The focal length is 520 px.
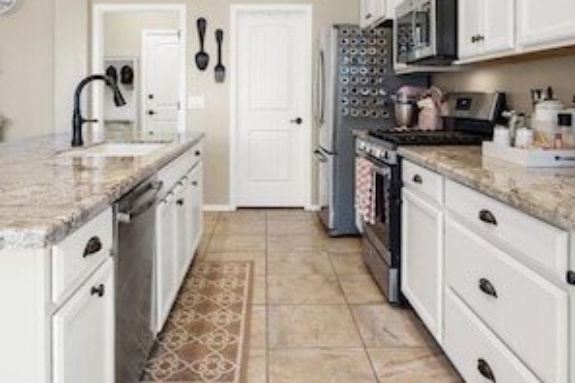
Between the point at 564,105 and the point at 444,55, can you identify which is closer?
the point at 564,105

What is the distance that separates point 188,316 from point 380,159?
1297 mm

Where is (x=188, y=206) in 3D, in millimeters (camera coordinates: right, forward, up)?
(-590, 3127, -62)

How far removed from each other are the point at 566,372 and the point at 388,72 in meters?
3.05

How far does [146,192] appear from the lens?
2.01 metres

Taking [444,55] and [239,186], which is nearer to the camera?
[444,55]

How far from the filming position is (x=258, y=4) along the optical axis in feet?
15.7

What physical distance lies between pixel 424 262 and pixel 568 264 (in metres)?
1.11

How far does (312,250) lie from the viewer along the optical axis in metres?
3.91

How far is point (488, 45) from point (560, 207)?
1293 millimetres

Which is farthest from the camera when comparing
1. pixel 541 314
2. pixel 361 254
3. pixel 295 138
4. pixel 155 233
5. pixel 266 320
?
pixel 295 138

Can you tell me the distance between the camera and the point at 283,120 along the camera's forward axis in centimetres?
514

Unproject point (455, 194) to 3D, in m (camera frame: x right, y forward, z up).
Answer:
(0.63, 1.99, 0.01)

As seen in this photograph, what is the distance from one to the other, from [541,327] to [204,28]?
4145 mm

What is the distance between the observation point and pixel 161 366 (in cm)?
228

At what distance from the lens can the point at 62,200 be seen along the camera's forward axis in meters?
1.32

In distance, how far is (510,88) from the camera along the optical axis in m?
2.90

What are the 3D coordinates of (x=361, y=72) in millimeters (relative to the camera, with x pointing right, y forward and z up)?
(584, 4035, 969)

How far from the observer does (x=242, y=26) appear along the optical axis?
491cm

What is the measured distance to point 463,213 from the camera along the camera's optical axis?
1.92m

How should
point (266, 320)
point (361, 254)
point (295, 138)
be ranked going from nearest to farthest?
1. point (266, 320)
2. point (361, 254)
3. point (295, 138)

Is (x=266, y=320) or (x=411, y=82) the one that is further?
(x=411, y=82)

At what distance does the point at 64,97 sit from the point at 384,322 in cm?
368
